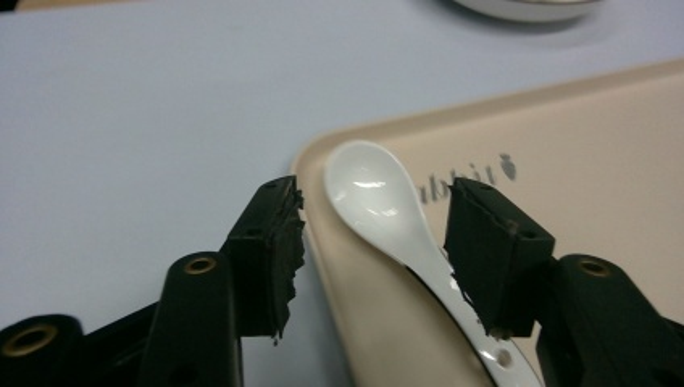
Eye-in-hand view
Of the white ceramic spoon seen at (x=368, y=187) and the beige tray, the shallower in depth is the white ceramic spoon.
